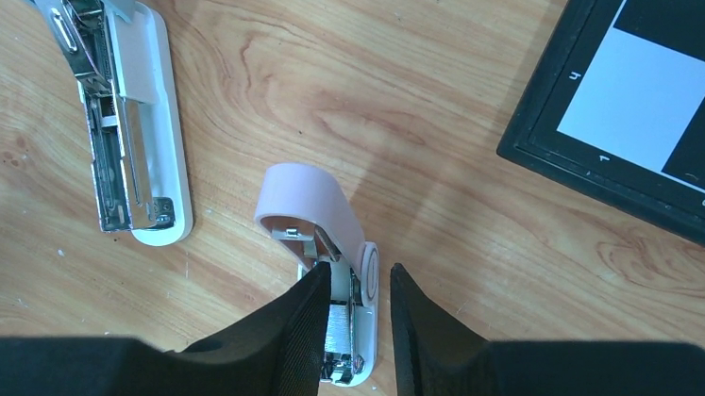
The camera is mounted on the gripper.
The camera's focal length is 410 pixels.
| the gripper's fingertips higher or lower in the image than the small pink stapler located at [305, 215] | lower |
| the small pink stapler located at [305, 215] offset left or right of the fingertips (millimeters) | left 12 |
